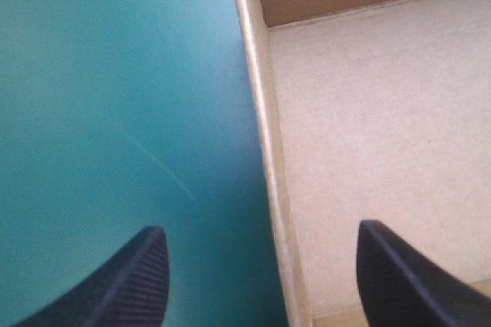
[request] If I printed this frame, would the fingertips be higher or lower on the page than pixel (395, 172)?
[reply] lower
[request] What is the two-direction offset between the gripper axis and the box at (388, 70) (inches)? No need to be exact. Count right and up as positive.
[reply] +3, +1
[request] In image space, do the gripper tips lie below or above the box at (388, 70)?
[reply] below
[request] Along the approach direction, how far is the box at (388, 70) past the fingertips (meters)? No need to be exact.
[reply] 0.14
